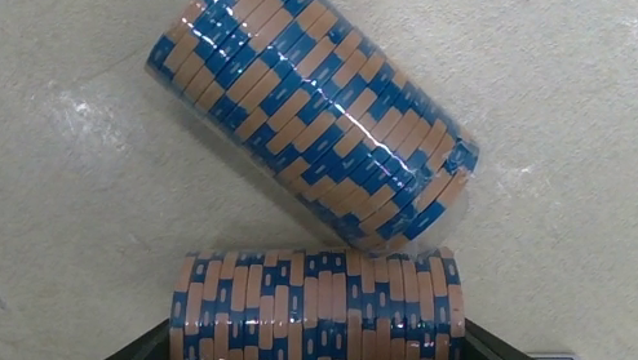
depth reading for the spot at (1, 38):
0.148 m.
spatial distance the spot at (171, 239) to the spot at (411, 330):
0.075 m.
point-to-point distance the spot at (459, 223)–the spot at (592, 346):
0.060 m.
the spot at (266, 26) depth value:
0.110 m.
the spot at (266, 26) to the spot at (1, 38) straight line:
0.082 m.
